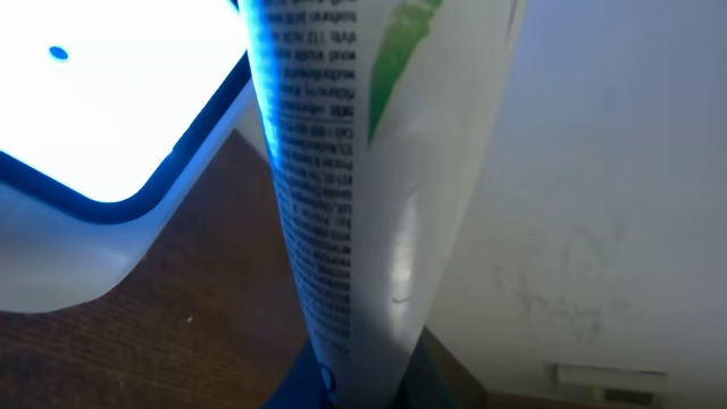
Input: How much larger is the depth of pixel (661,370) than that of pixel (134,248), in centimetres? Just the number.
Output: 32.9
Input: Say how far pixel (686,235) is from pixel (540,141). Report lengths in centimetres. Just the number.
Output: 13.3
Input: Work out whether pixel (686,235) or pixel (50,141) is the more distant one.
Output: pixel (686,235)
